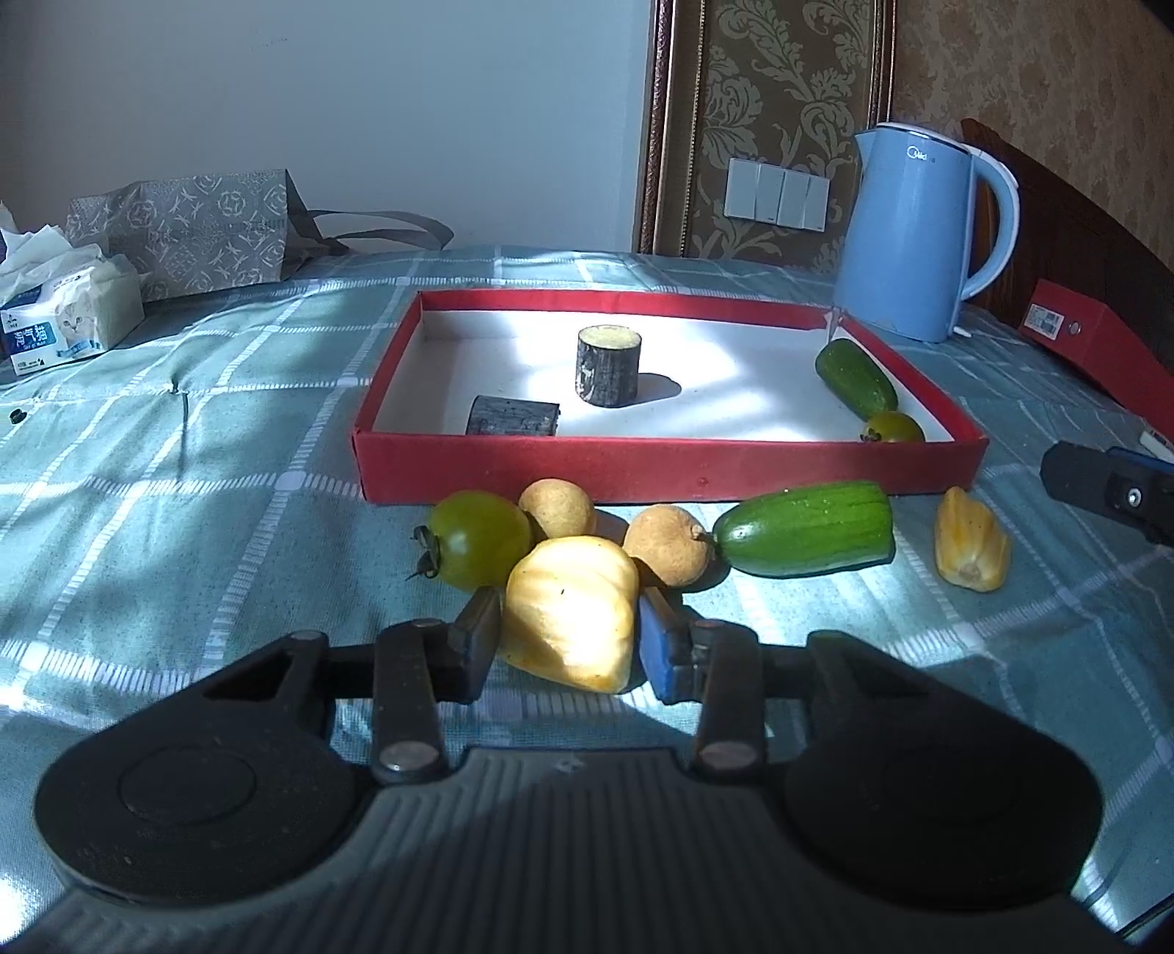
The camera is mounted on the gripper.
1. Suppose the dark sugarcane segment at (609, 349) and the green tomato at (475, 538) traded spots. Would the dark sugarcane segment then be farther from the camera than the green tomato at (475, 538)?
No.
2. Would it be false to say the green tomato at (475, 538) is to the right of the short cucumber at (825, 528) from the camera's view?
Yes.
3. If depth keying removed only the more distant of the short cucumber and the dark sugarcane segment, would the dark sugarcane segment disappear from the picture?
Yes.
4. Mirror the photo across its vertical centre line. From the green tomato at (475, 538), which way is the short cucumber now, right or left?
Left.
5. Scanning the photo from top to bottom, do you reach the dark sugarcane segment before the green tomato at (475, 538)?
Yes.
